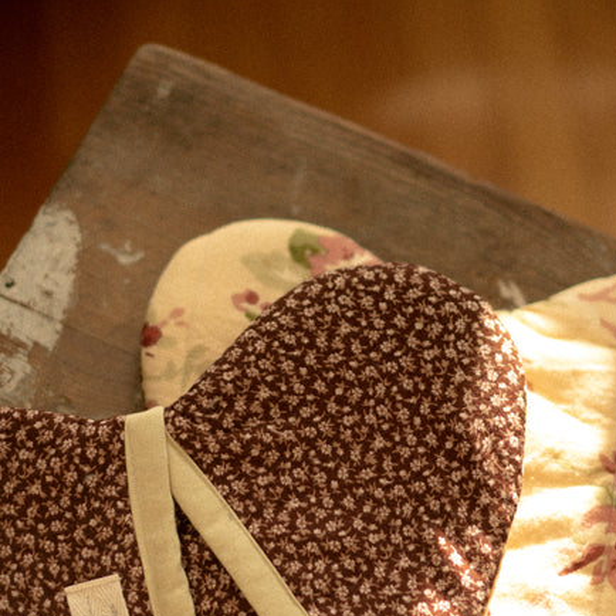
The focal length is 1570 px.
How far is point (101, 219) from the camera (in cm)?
53.5
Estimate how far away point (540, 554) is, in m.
0.489
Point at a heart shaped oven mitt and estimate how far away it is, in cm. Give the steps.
Position in the image: (227, 293)
Edges: (142, 361), (327, 227)
Size in pixels = √((327 − 142)² + (361 − 227)²) = 228 px
Real size ≈ 7.5 cm
Distance from the camera = focal length × real size / size in pixels = 1570 × 7.5 / 228 = 51.6 cm
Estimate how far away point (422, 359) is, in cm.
48.7
